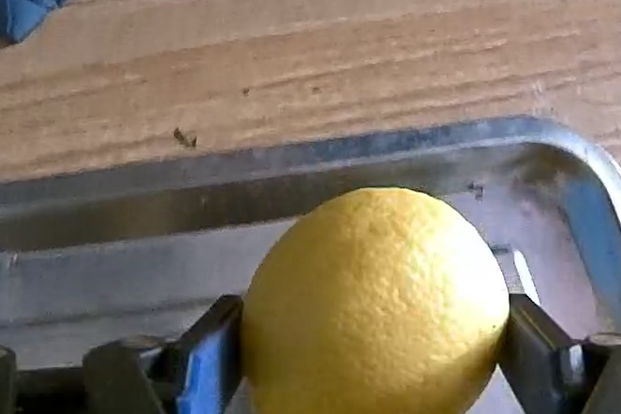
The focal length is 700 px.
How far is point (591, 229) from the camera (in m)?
0.236
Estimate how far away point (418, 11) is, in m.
0.284
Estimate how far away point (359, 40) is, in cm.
27.1
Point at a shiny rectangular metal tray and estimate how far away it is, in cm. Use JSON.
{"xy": [199, 214], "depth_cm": 21.5}
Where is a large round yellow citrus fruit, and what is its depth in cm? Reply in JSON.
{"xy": [375, 322], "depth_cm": 12.0}
